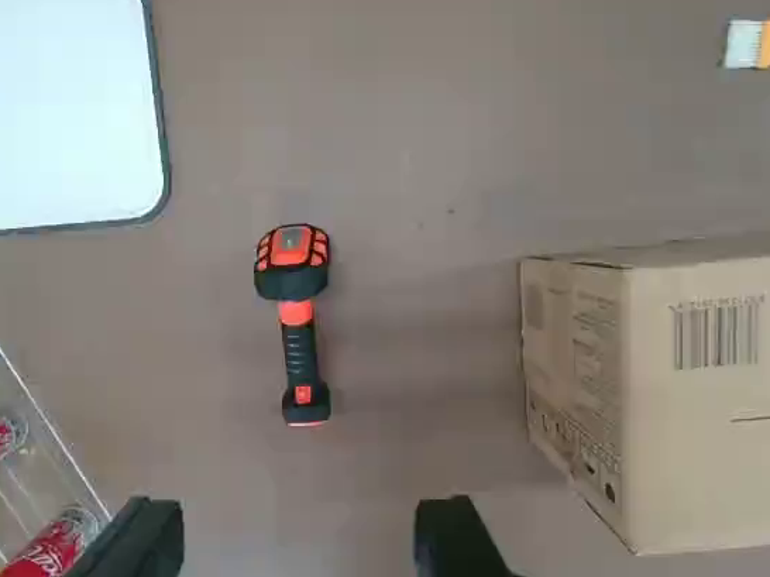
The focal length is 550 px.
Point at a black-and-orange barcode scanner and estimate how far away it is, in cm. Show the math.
Position in the image: (294, 251)
Edges: (291, 224), (293, 425)
Size in pixels = √((293 - 291)² + (425 - 224)²) = 201 px
Actual size ≈ 19.7 cm
Distance = focal length × actual size / size in pixels = 550 × 19.7 / 201 = 53.9 cm
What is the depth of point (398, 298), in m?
0.583
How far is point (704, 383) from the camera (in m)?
0.352
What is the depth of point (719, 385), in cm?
35.2
